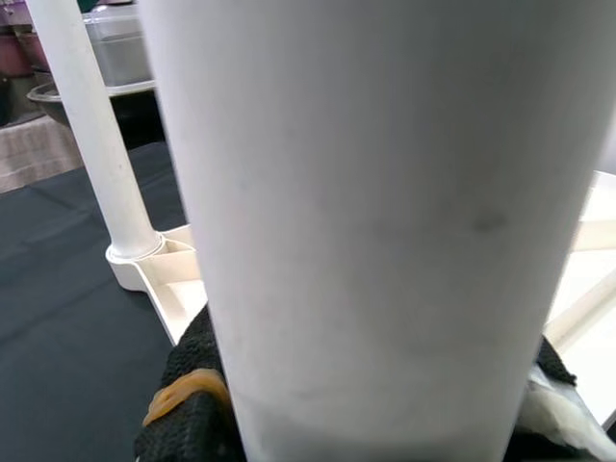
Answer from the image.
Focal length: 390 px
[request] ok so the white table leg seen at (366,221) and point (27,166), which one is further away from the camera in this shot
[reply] Point (27,166), I'd say.
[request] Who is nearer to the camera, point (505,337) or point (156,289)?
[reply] Point (505,337), I think.
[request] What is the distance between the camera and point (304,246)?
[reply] 52mm from the camera.
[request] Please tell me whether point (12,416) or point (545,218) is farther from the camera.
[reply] Point (12,416) is further.
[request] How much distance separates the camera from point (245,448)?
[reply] Depth: 68mm.
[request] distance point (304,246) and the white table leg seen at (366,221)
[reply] 9mm or so.
